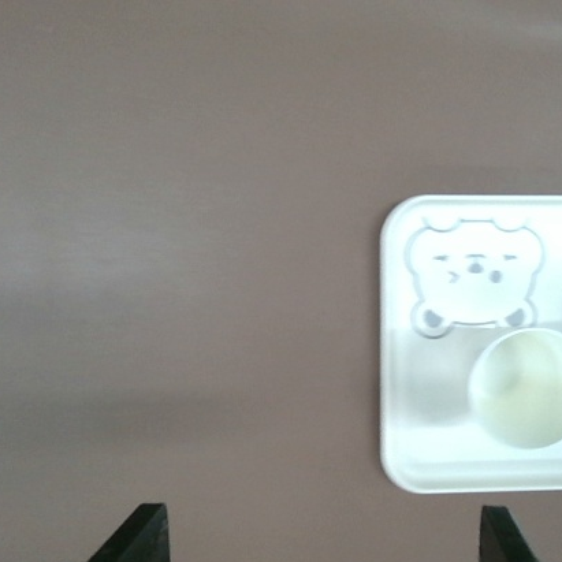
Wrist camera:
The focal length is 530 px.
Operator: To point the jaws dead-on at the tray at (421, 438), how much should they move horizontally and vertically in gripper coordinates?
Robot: 59mm to the right, 39mm down
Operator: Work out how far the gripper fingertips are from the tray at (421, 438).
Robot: ~250mm
